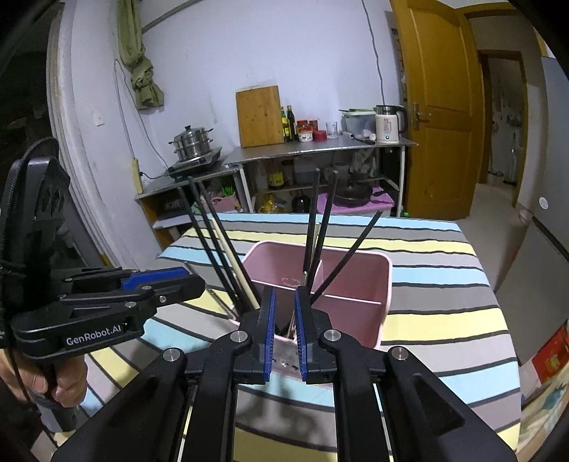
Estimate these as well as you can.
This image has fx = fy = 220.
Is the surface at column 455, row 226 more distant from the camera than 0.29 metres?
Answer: yes
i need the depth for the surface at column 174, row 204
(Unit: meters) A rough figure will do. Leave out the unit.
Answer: 1.4
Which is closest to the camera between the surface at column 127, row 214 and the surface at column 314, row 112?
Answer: surface at column 127, row 214
